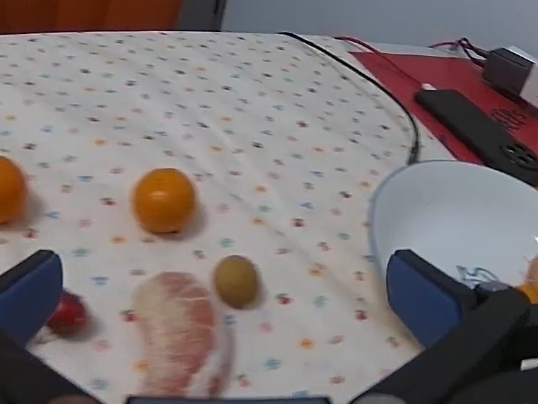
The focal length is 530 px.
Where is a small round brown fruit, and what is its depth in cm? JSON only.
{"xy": [235, 276], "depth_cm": 27.7}
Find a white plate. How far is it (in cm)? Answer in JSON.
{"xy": [474, 221], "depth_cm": 36.6}
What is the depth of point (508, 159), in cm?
46.7
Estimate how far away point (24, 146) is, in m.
0.362
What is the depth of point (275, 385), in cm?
24.4
